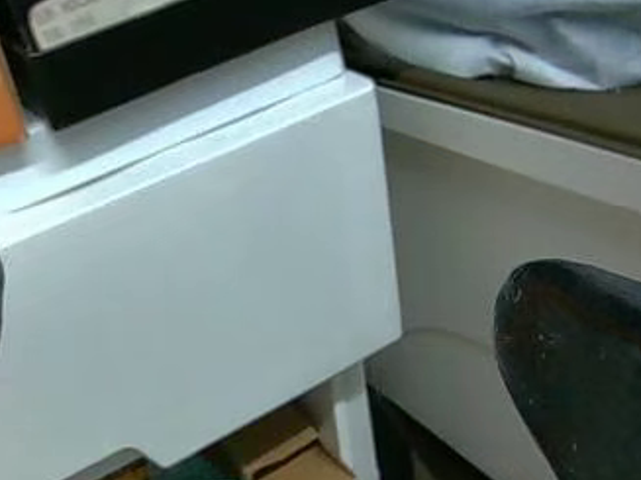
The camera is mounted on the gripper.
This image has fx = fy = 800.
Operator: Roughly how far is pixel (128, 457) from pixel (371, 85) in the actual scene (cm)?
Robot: 21.0cm
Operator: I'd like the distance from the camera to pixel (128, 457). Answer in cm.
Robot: 37.6cm
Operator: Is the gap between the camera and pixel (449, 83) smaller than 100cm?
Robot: Yes
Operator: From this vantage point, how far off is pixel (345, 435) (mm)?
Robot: 518mm
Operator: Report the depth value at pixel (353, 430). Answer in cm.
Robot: 51.9cm
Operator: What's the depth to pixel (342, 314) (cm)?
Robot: 40.8cm
